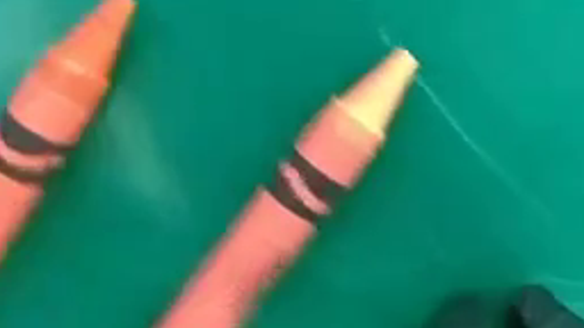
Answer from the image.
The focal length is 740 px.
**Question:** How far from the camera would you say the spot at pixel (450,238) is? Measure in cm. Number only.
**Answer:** 10.1

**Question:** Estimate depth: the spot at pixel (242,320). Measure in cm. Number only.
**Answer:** 10.2

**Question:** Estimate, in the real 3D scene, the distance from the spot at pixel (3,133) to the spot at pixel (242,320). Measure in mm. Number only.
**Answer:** 37

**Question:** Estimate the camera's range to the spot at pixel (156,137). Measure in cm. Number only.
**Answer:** 10.0

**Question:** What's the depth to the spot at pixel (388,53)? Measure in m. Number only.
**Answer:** 0.097

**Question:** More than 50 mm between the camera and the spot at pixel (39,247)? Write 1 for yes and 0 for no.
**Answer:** 1

